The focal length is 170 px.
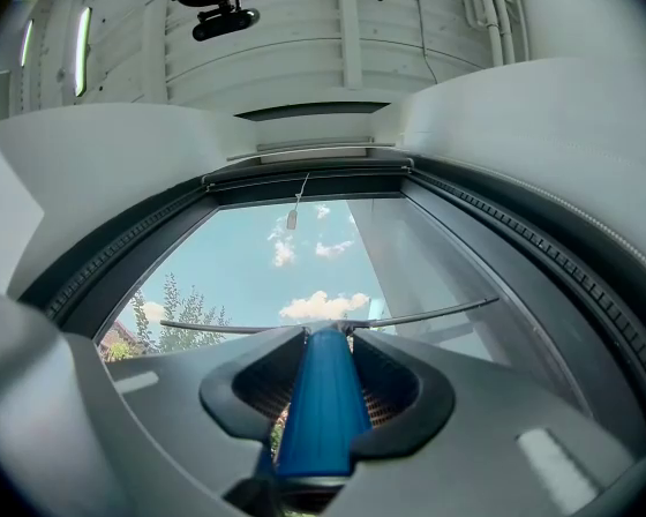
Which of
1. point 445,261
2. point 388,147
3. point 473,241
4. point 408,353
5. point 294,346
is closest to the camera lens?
point 408,353

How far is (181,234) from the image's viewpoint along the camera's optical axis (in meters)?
0.39

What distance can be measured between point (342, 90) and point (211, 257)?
51.76 inches

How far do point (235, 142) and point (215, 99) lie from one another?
95.0 centimetres

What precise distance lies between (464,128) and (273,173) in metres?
0.53

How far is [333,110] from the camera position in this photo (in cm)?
99.7

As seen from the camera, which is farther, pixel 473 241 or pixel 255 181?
pixel 255 181

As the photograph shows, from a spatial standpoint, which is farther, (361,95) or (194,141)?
(361,95)

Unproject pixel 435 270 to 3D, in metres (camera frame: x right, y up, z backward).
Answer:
(0.221, -0.027, -0.307)

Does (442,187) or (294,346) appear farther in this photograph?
(442,187)

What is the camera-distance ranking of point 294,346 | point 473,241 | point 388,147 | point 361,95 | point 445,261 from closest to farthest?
point 294,346
point 473,241
point 445,261
point 388,147
point 361,95

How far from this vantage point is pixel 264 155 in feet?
2.11

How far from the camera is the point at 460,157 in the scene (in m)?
0.32

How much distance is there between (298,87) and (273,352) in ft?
5.49

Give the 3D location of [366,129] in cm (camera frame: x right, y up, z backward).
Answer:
(28.4, 85.8, -96.7)

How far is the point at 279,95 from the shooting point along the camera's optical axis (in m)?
0.90

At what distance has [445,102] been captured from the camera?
29.6 cm

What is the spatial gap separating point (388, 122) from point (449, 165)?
1.893ft

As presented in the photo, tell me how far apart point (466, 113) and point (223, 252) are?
66.0 centimetres

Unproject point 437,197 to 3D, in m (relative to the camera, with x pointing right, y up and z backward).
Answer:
(0.265, 0.137, -0.341)

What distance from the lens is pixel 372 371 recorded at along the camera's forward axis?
78 millimetres

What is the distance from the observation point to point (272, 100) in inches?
36.29

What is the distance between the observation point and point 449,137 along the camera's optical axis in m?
0.34
